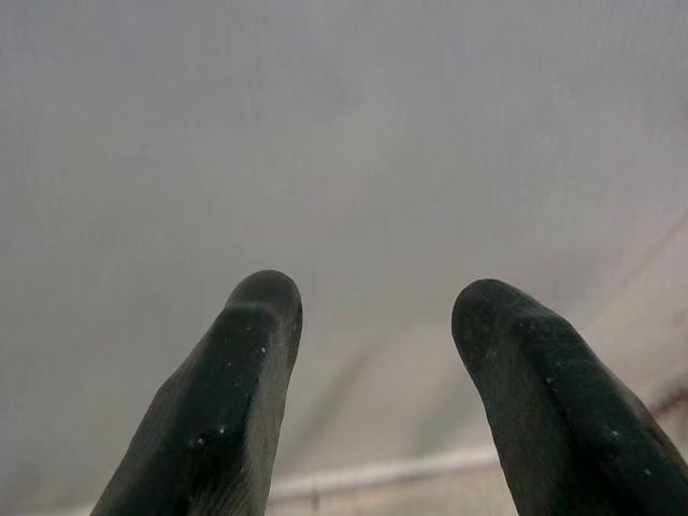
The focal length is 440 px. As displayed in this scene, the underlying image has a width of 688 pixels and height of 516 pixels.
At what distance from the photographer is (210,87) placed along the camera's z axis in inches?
6.92

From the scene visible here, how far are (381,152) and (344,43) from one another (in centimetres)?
5.8

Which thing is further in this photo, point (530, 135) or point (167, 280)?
point (167, 280)

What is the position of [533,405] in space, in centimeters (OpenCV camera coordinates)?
(2.8, 2.2, 6.6)

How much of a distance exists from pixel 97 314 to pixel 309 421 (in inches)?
10.90

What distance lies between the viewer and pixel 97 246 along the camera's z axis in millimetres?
229

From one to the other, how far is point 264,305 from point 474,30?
0.157 meters

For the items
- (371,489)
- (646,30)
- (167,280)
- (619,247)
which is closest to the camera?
(646,30)

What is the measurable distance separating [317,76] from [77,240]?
14.9cm

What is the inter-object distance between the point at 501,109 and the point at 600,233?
0.151 metres

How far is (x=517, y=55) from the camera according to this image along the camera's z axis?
0.623 ft

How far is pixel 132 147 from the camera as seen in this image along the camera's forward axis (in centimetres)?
19.0

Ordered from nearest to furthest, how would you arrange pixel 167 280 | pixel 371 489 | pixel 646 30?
pixel 646 30 → pixel 167 280 → pixel 371 489

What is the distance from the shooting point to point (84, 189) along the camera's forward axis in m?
0.202

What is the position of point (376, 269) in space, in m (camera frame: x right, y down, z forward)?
(0.019, 0.007, 0.287)

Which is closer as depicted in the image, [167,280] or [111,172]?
[111,172]

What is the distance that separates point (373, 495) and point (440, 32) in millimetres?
796

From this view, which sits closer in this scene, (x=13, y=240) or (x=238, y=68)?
(x=238, y=68)

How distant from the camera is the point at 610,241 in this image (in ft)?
1.032

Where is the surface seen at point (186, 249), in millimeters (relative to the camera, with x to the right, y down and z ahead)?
(-90, -5, 242)

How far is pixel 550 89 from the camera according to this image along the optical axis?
0.207 meters

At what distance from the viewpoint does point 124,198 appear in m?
0.209

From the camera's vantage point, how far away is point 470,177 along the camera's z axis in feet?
0.792
